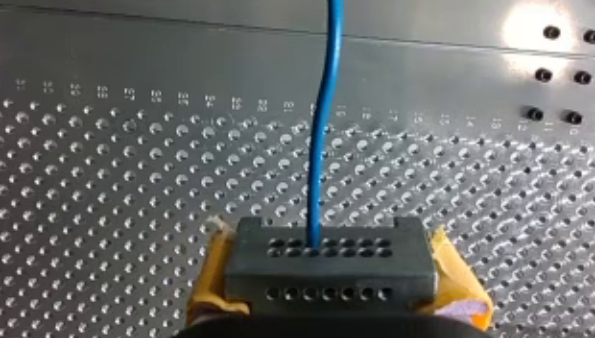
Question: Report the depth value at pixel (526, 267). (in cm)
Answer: Its depth is about 47.4 cm.

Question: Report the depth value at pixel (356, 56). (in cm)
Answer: Its depth is about 42.6 cm.

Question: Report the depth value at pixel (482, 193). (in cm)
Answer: Its depth is about 45.6 cm.

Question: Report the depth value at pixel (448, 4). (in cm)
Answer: Its depth is about 41.3 cm.

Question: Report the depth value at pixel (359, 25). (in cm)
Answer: Its depth is about 41.9 cm.

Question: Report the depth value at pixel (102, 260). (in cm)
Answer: Its depth is about 48.3 cm.

